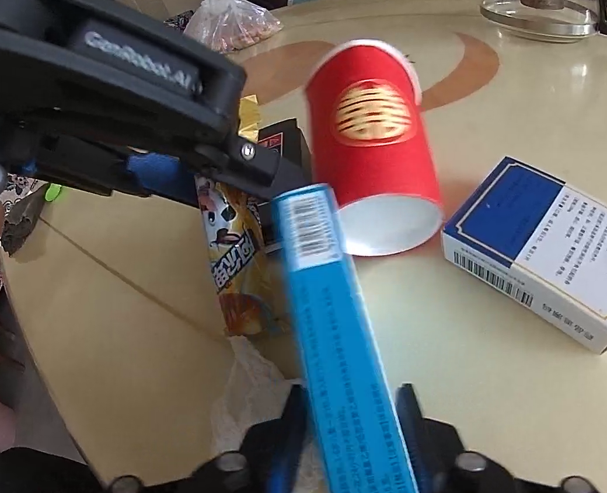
### Can you tell how far the spot at (x=279, y=485) is from the camera? (in centimeters)
6.9

### What's the z-distance of the spot at (x=175, y=406) from the camera? (in centimeters)
16.7

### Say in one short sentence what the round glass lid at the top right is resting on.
The glass lid is resting on the table.

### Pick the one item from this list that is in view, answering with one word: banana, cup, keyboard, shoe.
Cup

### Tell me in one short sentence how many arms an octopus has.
An octopus has eight arms.

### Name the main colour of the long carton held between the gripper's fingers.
Bright blue

### How far into the scene is the spot at (x=108, y=425), counting from the camera? (in centimeters)
17.8

